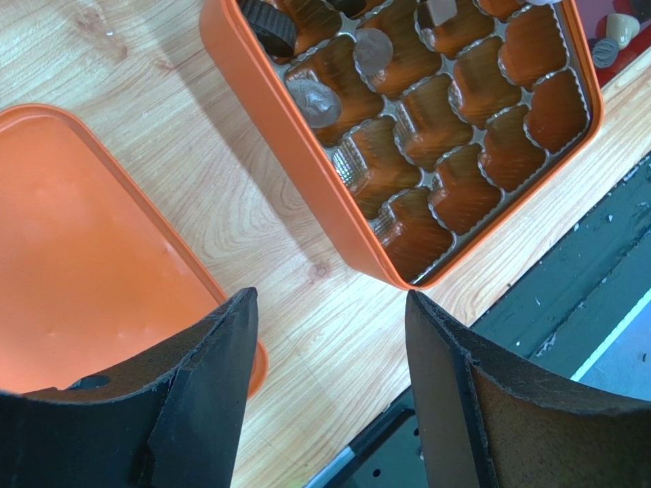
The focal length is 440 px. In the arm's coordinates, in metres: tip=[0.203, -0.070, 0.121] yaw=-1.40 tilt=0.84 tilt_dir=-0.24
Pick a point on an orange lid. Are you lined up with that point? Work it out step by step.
Orange lid: at (51, 278)
Spot straight below the gripper: (250, 256)
Error right in the picture ~ -0.098 m
Error up in the picture ~ -0.005 m
Picture right, in the arm's axes = (cos(yaw), sin(yaw)) = (cos(-1.40), sin(-1.40)) = (0.170, -0.985)
Picture up, in the arm's axes = (-sin(yaw), cos(yaw)) = (0.985, 0.170)
Move = error right * picture right + error up * picture up = -0.098 * (0.170, -0.985) + (-0.005) * (0.985, 0.170) = (-0.022, 0.096) m
Goal = tip + move = (0.203, -0.070) + (-0.022, 0.096) = (0.181, 0.026) m
Length of the move = sqrt((-0.022)**2 + 0.096**2) = 0.098 m
Lined up (within 0.02 m)? 0.098 >= 0.02, so no
